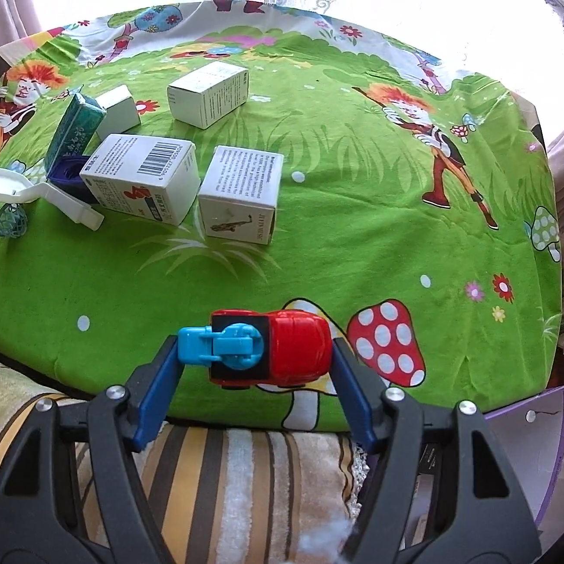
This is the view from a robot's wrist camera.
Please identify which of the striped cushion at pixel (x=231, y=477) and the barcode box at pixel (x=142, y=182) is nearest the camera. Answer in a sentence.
Between the striped cushion at pixel (x=231, y=477) and the barcode box at pixel (x=142, y=182), the lens is nearest to the striped cushion.

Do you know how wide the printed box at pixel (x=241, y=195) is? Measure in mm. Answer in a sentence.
In reality, the printed box at pixel (x=241, y=195) is 40 mm wide.

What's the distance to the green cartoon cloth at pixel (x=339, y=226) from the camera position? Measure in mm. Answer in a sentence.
The depth of the green cartoon cloth at pixel (x=339, y=226) is 175 mm.

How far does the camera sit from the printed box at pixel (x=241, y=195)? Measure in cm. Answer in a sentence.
In this image, the depth of the printed box at pixel (x=241, y=195) is roughly 13.0 cm.

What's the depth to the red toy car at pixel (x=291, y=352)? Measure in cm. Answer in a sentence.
Looking through the camera, the red toy car at pixel (x=291, y=352) is about 9.8 cm away.

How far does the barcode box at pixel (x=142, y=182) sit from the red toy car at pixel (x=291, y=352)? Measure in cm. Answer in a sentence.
distance from the red toy car at pixel (x=291, y=352) to the barcode box at pixel (x=142, y=182) is roughly 11.4 cm

